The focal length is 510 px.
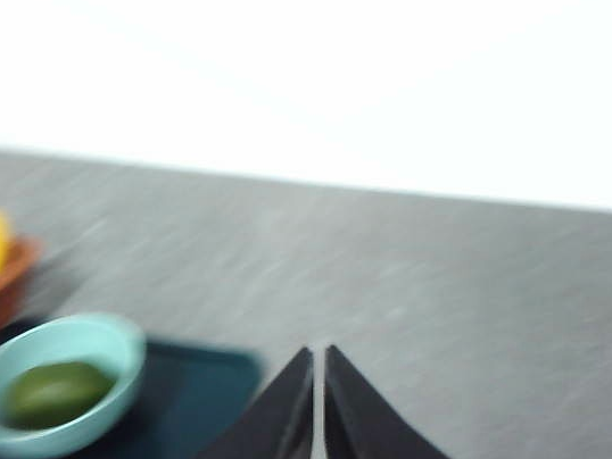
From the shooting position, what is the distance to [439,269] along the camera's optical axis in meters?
0.578

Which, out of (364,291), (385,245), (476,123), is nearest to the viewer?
(364,291)

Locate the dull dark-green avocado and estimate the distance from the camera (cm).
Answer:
(55, 391), 38.3 cm

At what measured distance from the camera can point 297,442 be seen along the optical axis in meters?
0.089

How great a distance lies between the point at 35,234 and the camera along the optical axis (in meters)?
0.668

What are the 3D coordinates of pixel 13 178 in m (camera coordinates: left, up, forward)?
(0.449, 0.078, 0.802)

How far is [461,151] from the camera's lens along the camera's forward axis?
687mm

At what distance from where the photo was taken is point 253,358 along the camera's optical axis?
465mm

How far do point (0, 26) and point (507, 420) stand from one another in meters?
0.851

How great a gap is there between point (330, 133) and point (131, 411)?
452mm

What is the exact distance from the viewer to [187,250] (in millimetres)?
627

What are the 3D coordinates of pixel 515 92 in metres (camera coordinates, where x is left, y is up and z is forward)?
(-0.257, 0.168, 0.631)

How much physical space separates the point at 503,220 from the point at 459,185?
8.3 cm

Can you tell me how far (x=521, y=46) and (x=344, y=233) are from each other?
0.303 metres

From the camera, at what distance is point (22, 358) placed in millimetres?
415

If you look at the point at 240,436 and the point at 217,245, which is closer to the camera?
the point at 240,436

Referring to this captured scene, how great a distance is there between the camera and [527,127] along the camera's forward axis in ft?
2.130

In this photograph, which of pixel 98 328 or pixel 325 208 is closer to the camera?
pixel 98 328
